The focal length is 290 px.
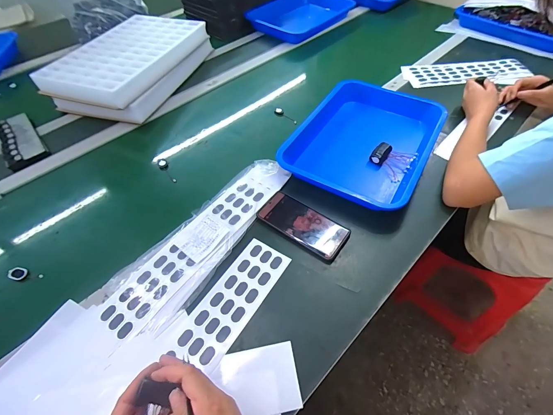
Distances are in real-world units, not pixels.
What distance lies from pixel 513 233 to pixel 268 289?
57.3 cm

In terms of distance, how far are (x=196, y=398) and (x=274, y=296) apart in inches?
7.30

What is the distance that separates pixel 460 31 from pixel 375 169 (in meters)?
0.734

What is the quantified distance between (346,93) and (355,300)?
510 mm

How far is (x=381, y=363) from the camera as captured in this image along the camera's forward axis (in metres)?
0.999

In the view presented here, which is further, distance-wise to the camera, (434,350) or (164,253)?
(434,350)

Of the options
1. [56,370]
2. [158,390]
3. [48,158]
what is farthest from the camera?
[48,158]

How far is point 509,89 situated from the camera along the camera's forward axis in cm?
68.7

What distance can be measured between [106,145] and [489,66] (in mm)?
1055

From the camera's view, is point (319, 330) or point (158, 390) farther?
point (319, 330)

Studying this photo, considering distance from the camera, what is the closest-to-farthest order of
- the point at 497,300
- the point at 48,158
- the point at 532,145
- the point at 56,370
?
the point at 56,370 < the point at 532,145 < the point at 48,158 < the point at 497,300

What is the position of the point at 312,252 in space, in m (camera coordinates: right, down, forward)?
(0.062, 0.078, 0.492)

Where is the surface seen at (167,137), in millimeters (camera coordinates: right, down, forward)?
(-294, -189, 788)

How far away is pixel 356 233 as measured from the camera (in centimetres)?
51.2

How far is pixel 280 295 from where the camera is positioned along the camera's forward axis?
1.479 ft

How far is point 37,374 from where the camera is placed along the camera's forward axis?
0.391m

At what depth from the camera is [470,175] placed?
0.494 m

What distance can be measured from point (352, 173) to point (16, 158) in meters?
0.714

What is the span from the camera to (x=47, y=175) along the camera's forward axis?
2.031ft

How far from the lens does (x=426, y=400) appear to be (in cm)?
93.4

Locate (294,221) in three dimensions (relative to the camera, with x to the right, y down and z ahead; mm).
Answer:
(33, 27, 523)

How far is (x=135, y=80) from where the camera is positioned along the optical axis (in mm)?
674

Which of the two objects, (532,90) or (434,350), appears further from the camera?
(434,350)
